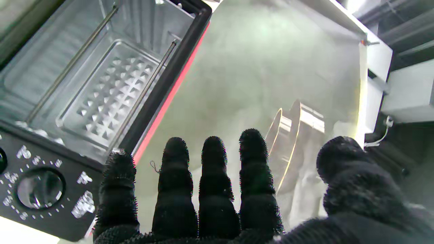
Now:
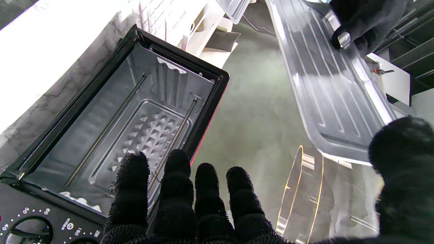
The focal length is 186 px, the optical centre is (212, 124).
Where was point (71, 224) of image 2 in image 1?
[28, 153]
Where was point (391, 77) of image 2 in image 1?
[376, 52]
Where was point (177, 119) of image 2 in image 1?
[154, 65]
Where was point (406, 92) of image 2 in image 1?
[385, 68]
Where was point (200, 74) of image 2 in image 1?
[179, 5]
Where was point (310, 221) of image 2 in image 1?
[280, 177]
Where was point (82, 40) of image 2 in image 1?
out of view
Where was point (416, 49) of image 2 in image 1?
[403, 26]
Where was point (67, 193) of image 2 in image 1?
[25, 124]
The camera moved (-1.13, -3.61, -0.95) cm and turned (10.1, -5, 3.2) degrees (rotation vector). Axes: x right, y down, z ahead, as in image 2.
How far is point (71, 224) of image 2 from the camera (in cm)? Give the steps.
Same point in image 1: (28, 153)
Lens distortion: small
Without the rotation = (28, 153) rotated by (-10.1, 5, -3.2) degrees = (53, 194)
Parallax in y = 194 − 224 = -30 px
Pixels from centre = 194 − 124 = 70 px
Depth = (focal length × move down − pixels from centre × move ahead) / parallax = (186 × (-3.61) − 70 × (-0.95)) / (-30) = (-671.46 − (-66.5)) / (-30) = -604.96 / (-30) = 20.2 cm
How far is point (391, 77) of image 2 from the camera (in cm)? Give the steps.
Same point in image 1: (376, 52)
Lens distortion: small
Without the rotation = (376, 52) rotated by (-10.1, 5, -3.2) degrees = (393, 74)
Parallax in y = 74 − 77 = -3 px, too small to triangulate
Depth ≈ 200.1 cm
